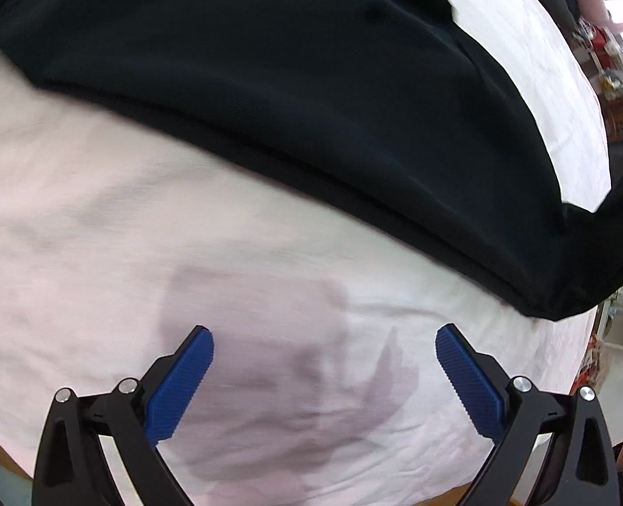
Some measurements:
Operator: What's the distance to the white bed sheet at [106, 229] from the camera position?
(A) 20cm
(B) 10cm
Robot: B
Operator: Camera distance of the surface at [457, 154]?
(A) 8cm
(B) 17cm
(C) 4cm
(D) 2cm
Robot: B
Operator: What depth does the camera see the surface at [188, 58] at?
(A) 2cm
(B) 4cm
(C) 6cm
(D) 10cm
Robot: D
Operator: how far away is the surface at [478, 53] from the camera in this shot
(A) 5cm
(B) 17cm
(C) 7cm
(D) 11cm
Robot: B
Operator: Which is at a greater distance from the camera, the surface at [507, 335] or the surface at [215, 280]?
(A) the surface at [215, 280]
(B) the surface at [507, 335]
Robot: B
